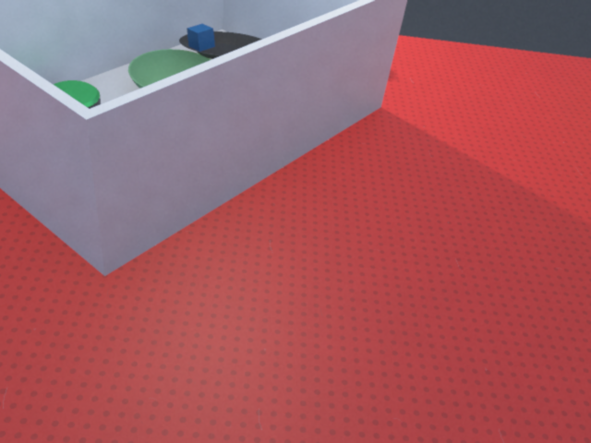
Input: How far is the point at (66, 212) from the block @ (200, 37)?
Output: roughly 45.0 centimetres
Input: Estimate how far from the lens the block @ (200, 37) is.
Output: Its depth is about 104.4 centimetres.
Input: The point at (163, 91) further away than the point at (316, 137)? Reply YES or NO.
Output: NO
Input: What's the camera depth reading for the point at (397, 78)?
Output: Depth: 120.3 centimetres.
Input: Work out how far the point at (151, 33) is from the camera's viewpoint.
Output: 112.5 centimetres, roughly.
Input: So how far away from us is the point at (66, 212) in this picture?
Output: 72.6 centimetres.
